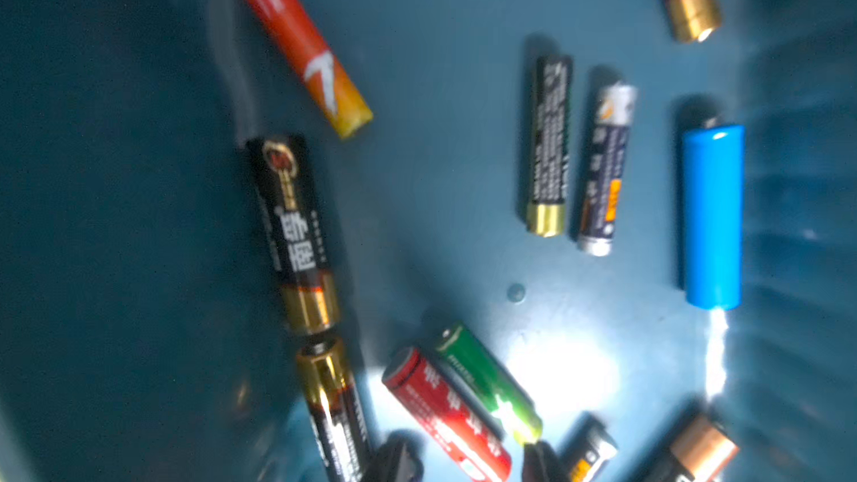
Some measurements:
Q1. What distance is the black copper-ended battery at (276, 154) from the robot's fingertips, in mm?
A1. approx. 86 millimetres

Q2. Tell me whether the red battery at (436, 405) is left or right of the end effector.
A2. left

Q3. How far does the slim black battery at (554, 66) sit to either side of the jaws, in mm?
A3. right by 20 millimetres

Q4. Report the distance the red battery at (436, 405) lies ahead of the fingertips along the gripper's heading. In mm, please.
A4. approx. 15 millimetres

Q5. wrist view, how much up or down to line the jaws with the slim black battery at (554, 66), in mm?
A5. up by 81 millimetres

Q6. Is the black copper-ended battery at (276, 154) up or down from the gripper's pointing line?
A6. up

